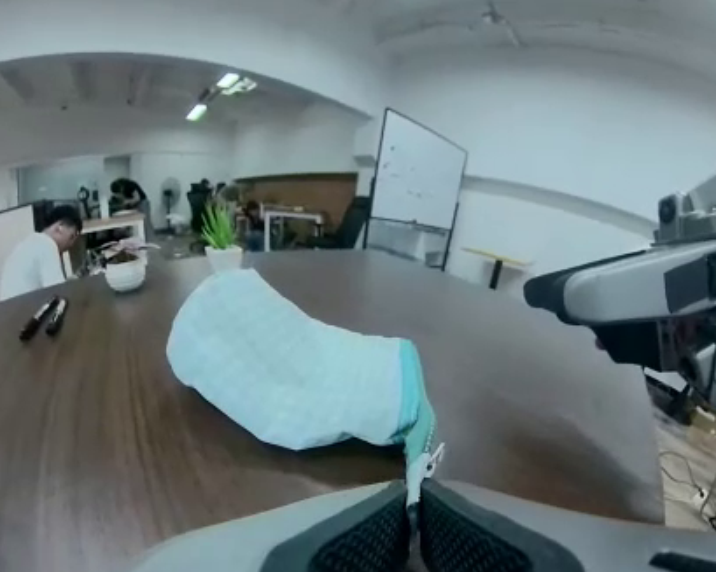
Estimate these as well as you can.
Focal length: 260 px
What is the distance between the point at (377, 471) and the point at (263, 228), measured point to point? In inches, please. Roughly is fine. Around 166 inches.
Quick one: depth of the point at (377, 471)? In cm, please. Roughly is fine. Around 12 centimeters.
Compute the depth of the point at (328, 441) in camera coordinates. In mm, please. Around 128 millimeters.
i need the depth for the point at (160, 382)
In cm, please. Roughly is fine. Around 18 centimeters.
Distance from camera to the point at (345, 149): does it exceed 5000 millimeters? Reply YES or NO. NO.
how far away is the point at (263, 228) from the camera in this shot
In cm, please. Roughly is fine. Around 398 centimeters.
